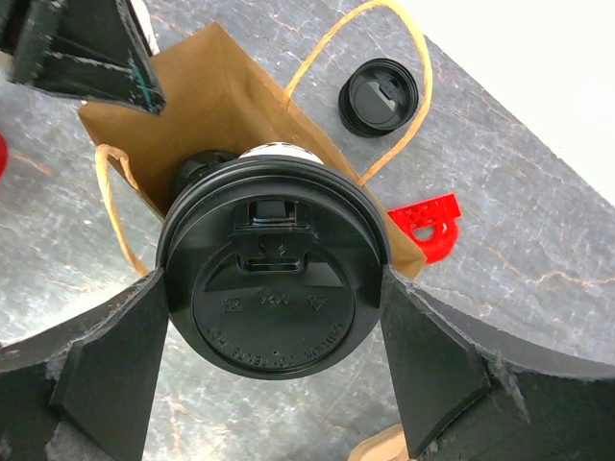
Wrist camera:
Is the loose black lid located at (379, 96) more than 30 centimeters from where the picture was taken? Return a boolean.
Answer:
true
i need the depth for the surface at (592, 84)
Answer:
54.4 centimeters
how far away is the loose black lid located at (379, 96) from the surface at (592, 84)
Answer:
26.5 centimeters
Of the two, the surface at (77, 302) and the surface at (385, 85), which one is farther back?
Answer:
the surface at (385, 85)
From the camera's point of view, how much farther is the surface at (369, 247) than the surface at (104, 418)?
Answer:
5.2 centimeters
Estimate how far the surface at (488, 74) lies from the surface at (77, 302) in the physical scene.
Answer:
64.3 centimeters
